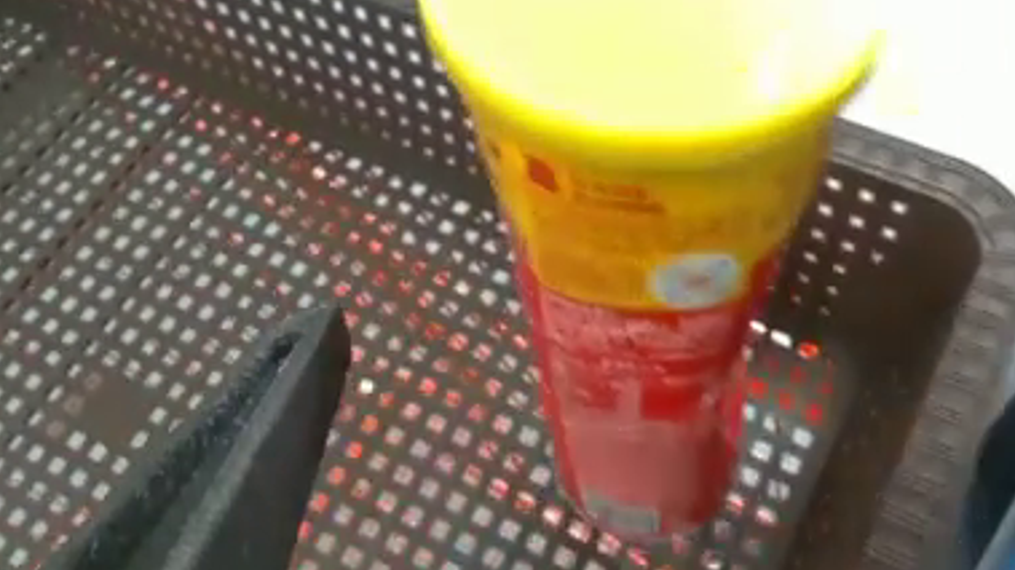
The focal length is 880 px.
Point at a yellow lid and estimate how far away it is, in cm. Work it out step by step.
Pixel: (646, 25)
Opposite edges: (429, 32), (874, 32)
Span in the image = 874 - 429 = 445 px
Actual span ≈ 6.1 cm
Depth = focal length × actual span / span in the image = 880 × 6.1 / 445 = 12.1 cm
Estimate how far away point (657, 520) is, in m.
0.250
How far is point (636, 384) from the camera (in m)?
0.173
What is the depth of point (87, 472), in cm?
32.5
